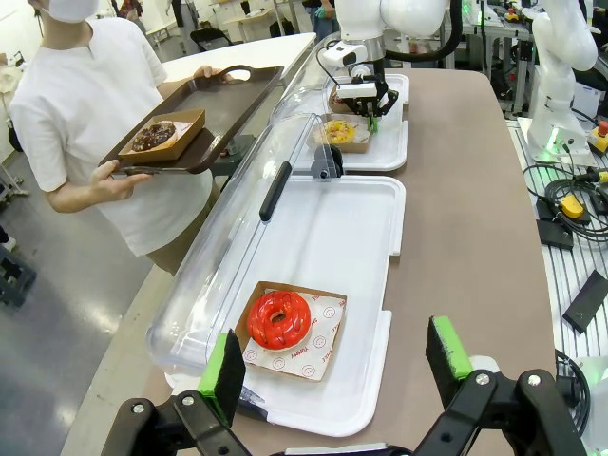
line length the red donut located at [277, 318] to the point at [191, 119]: 15.1in
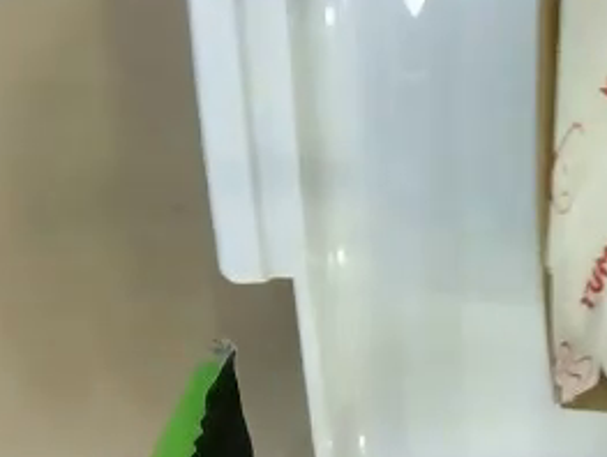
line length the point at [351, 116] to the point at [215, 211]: 1.4in
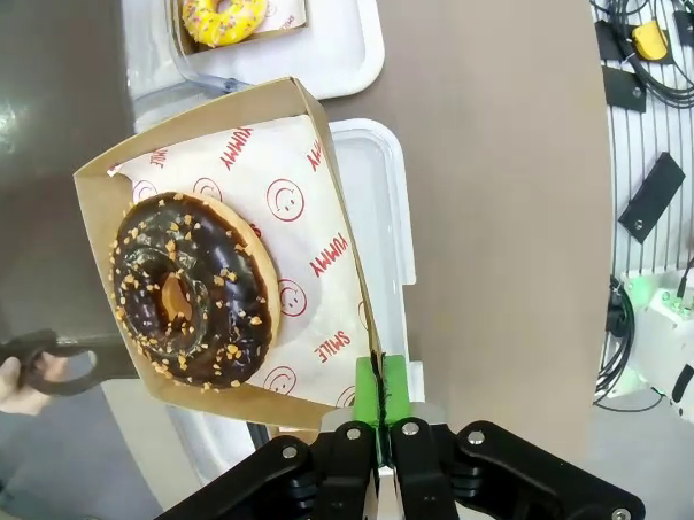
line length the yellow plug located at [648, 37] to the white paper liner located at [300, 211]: 25.1in
